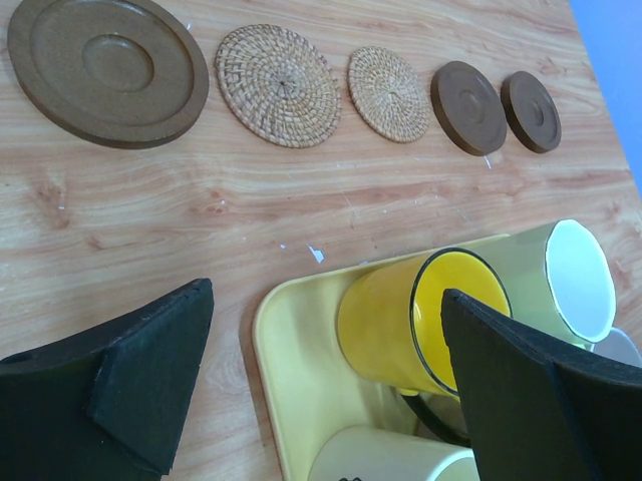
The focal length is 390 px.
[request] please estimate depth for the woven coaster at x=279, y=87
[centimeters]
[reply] 30.4
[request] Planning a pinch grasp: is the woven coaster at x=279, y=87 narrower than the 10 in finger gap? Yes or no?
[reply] yes
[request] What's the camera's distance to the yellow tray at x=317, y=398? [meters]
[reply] 0.262
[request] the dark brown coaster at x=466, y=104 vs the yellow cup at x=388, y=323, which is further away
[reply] dark brown coaster
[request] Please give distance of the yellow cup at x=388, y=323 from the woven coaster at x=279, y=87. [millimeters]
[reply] 198
